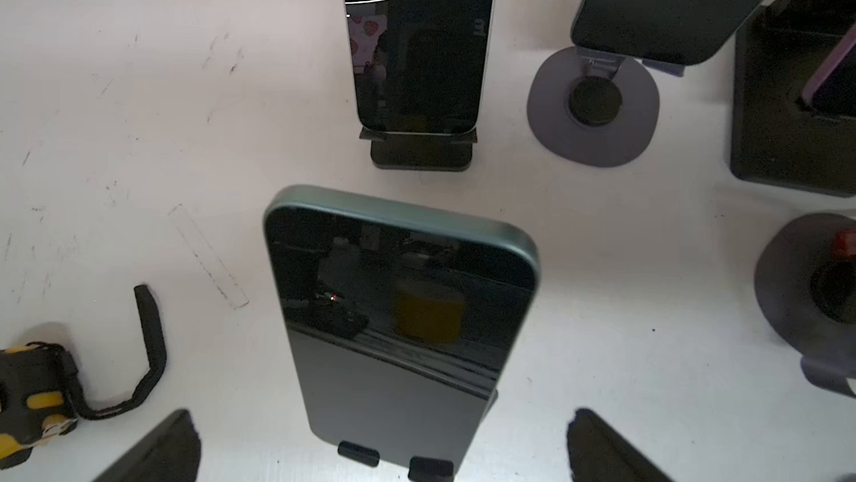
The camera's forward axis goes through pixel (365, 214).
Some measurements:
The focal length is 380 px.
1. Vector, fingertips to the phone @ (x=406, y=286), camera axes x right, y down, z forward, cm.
(0.7, -3.2, 0.7)
